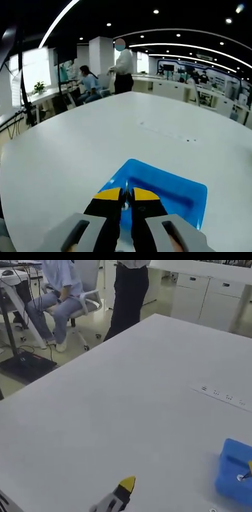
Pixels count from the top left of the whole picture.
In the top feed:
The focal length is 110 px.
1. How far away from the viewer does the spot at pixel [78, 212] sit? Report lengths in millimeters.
148
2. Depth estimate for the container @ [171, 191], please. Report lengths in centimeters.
17.9
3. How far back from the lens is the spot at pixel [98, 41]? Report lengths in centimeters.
294.5
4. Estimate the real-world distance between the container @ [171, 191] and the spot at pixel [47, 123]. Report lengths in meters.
0.631
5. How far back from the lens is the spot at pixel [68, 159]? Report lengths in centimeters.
27.7
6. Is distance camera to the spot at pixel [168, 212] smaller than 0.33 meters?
yes
